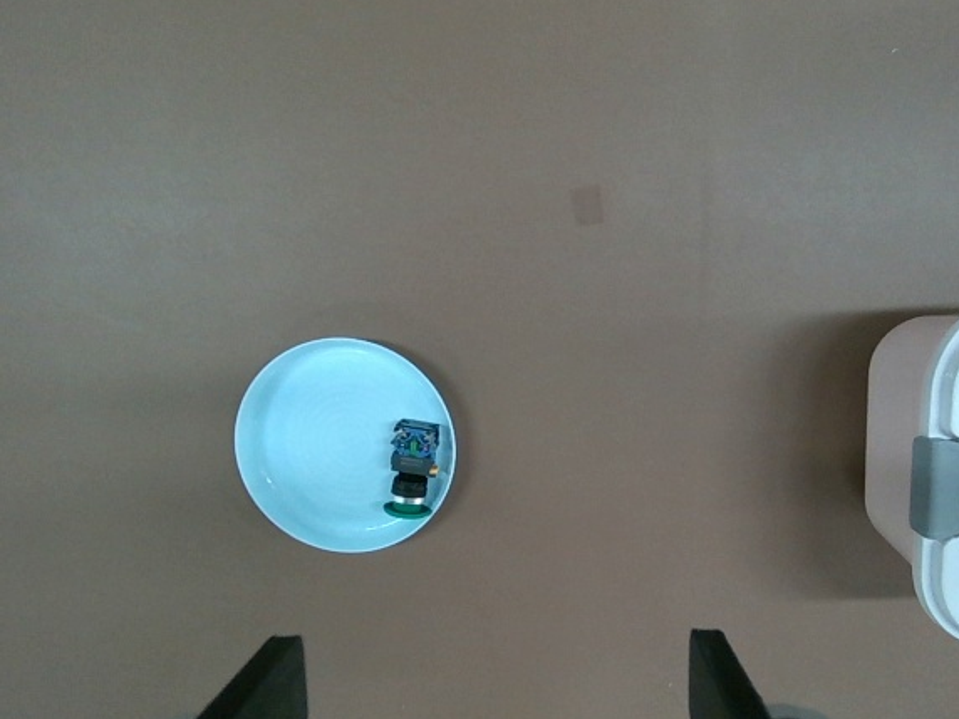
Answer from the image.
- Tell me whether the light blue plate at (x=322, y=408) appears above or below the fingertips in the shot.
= above
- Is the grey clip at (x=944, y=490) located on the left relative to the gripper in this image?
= no
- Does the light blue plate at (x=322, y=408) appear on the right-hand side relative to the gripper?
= no
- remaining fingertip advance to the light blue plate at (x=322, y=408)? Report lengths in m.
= 0.390
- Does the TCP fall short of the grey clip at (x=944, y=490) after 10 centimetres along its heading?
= yes
